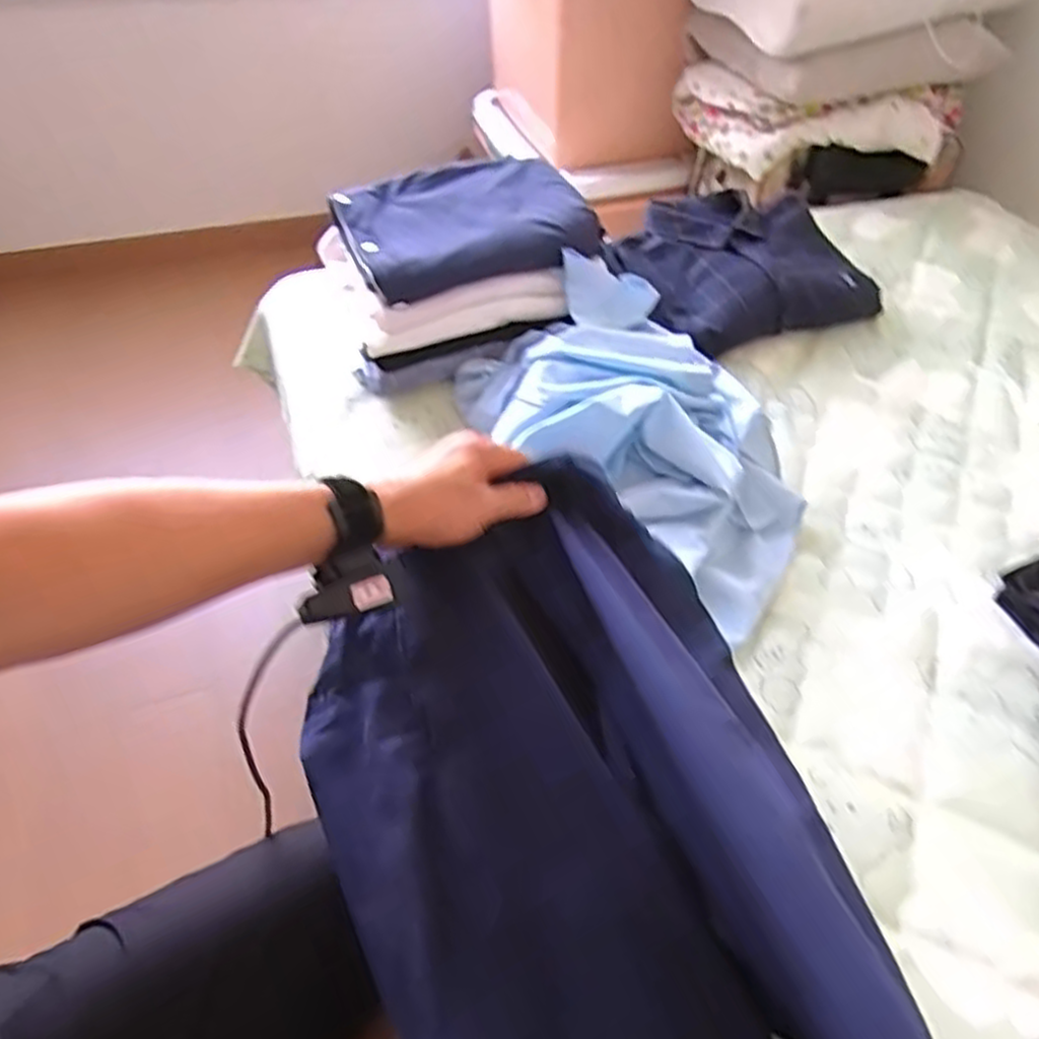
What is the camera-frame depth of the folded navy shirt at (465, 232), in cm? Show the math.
Edge pixels: (349, 256), (582, 197)
Physical span across the view ≈ 28.1 cm
Span in pixels = √((582 - 349)² + (256 - 197)²) = 240 px
Focal length ≈ 780 px
Distance from the camera = focal length · physical span / span in pixels = 780 · 28.1 / 240 = 91.3 cm
